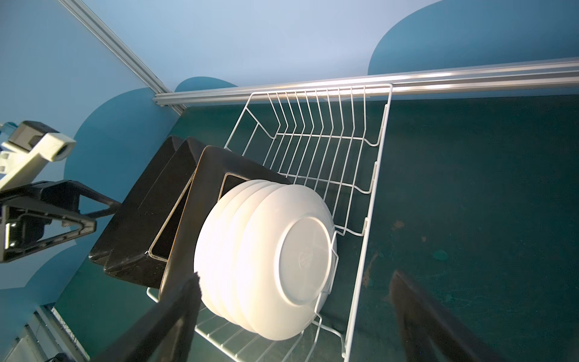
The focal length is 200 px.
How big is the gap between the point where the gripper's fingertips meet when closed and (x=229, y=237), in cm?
18.0

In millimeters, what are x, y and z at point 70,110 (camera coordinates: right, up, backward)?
(-663, 163, -608)

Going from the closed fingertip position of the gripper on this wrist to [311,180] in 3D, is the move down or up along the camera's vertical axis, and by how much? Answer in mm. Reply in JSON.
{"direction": "up", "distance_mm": 27}

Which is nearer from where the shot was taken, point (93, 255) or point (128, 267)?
point (128, 267)

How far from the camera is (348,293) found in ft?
1.10

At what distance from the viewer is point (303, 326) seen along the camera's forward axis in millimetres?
290

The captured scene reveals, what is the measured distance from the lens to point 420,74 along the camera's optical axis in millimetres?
374

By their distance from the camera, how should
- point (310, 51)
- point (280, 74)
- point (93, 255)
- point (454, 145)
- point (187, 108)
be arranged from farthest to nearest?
point (187, 108) → point (280, 74) → point (310, 51) → point (454, 145) → point (93, 255)

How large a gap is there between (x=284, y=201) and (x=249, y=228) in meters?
0.06

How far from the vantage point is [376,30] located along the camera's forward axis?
38.9 cm

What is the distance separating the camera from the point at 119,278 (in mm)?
274

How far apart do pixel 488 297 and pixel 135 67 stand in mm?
1059

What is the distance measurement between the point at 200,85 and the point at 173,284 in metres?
0.65

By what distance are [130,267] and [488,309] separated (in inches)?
19.12

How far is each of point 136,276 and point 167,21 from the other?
0.59m

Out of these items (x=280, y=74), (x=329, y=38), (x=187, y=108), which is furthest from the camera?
(x=187, y=108)

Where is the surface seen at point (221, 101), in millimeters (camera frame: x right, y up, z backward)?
(-218, 202, -647)

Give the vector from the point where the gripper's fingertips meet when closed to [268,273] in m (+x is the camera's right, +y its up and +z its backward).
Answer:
(-0.027, -0.067, -0.151)

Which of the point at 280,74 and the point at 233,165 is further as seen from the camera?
the point at 280,74

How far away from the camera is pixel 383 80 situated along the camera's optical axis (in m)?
0.40

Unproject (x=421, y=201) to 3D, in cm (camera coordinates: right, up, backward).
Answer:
(23.4, -5.4, -36.0)

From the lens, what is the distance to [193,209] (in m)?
0.27

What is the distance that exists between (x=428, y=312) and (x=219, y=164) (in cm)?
27.9

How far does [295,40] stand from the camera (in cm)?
46.4

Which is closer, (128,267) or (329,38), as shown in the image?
(128,267)

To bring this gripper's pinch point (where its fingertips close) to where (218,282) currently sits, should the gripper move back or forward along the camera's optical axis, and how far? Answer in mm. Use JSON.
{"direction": "forward", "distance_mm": 153}

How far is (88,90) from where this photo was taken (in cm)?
63.7
